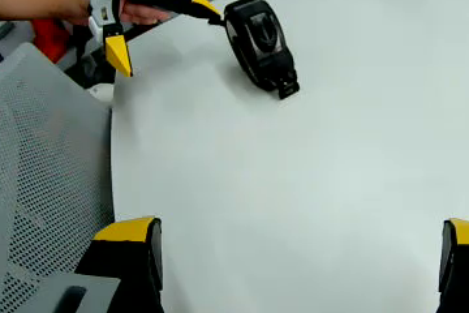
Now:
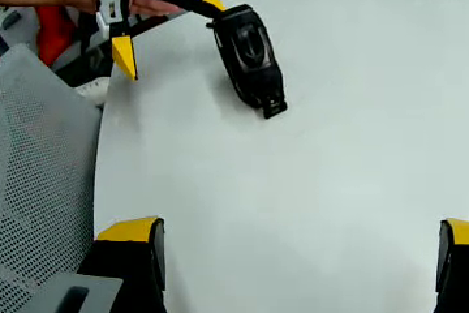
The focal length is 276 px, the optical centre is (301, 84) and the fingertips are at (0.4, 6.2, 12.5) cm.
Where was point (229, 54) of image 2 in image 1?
[242, 41]
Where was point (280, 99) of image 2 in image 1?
[293, 80]
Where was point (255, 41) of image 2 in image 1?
[269, 26]
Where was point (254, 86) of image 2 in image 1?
[267, 71]
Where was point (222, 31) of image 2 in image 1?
[235, 21]
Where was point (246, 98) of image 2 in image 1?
[260, 82]
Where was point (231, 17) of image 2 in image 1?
[242, 7]
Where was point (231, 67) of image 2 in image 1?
[243, 54]
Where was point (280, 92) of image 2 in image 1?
[292, 73]
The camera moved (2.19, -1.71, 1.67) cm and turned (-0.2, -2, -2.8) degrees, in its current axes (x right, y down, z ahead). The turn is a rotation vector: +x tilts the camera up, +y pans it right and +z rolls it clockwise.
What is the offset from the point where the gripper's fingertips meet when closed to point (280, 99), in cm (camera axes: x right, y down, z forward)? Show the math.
Match in image 1: (293, 80)
Lens distortion: small
Without the rotation = (293, 80) rotated by (0.2, 2, 2.8) degrees = (303, 79)
Disparity in x = 303 − 280 = 23 px
Pixels from centre = 303 − 301 = 2 px
Depth = (focal length × move right − pixels from centre × move ahead) / disparity = (276 × 2.19 − 2 × 1.67) / 23 = (604.44 − 3.34) / 23 = 601.1 / 23 = 26.1 cm
Right of the camera = (x − centre x) × depth / focal length = (280 − 301) × 26.1 / 276 = -2.0 cm
Down from the camera = (y − centre y) × depth / focal length = (99 − 84) × 26.1 / 276 = 1.4 cm
From the fingertips = (right, down, depth) − fingertips = (-2.0, 1.4, 26.1) − (0.4, 6.2, 12.5) = (-2.4, -4.8, 13.6) cm
Would the fingertips close on that exact spot? no
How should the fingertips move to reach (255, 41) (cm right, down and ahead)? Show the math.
Match in image 1: (269, 26)
Lens distortion: small
Without the rotation = (269, 26) rotated by (0.2, 2, 2.8) degrees = (282, 24)
Disparity in x = 282 − 255 = 27 px
Pixels from centre = 282 − 301 = -19 px
Depth = (focal length × move right − pixels from centre × move ahead) / disparity = (276 × 2.19 − (-19) × 1.67) / 27 = (604.44 − (-31.73)) / 27 = 636.17 / 27 = 23.6 cm
Right of the camera = (x − centre x) × depth / focal length = (255 − 301) × 23.6 / 276 = -3.9 cm
Down from the camera = (y − centre y) × depth / focal length = (41 − 84) × 23.6 / 276 = -3.7 cm
From the fingertips = (right, down, depth) − fingertips = (-3.9, -3.7, 23.6) − (0.4, 6.2, 12.5) = (-4.3, -9.9, 11.1) cm
Would the fingertips close on that exact spot? no
